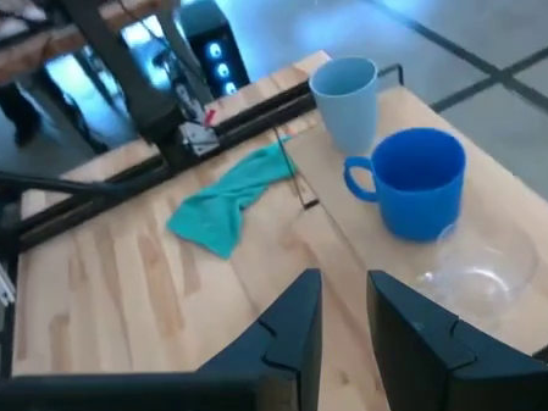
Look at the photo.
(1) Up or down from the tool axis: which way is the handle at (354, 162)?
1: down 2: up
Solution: 1: down
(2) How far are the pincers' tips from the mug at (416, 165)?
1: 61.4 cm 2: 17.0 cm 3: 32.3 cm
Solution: 3: 32.3 cm
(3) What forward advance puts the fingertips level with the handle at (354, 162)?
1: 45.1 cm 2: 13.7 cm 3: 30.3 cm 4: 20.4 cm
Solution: 3: 30.3 cm
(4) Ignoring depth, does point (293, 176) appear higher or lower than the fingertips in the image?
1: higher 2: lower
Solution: 1: higher
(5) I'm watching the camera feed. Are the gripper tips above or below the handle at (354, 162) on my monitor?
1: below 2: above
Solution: 1: below
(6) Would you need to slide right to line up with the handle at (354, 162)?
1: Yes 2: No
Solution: 1: Yes
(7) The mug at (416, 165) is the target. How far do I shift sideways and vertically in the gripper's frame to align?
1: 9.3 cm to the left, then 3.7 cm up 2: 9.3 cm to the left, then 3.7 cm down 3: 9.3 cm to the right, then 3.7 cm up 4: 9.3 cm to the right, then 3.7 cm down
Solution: 4: 9.3 cm to the right, then 3.7 cm down
